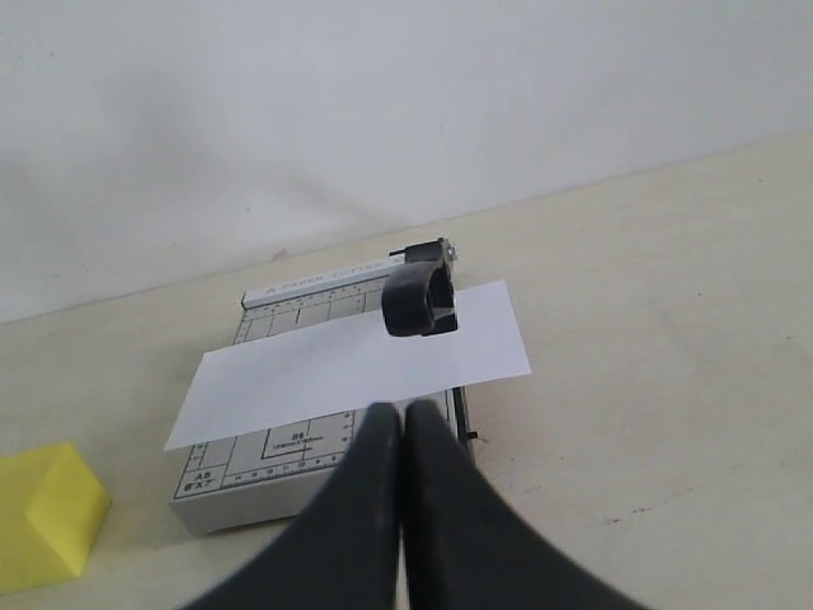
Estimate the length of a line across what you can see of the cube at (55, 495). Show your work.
Real size ≈ 8.5 cm
Endpoints: (55, 445), (55, 582)
Size in pixels = 582 − 445 = 137 px
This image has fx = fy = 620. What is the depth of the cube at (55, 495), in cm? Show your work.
Distance = focal length × real size ÷ size in pixels = 620 × 8.5 ÷ 137 = 38.5 cm
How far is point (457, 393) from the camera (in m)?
0.394
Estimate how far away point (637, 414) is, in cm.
38.5
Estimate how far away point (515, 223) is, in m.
0.641
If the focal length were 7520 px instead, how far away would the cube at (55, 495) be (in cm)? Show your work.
Distance = focal length × real size ÷ size in pixels = 7520 × 8.5 ÷ 137 = 466.6 cm
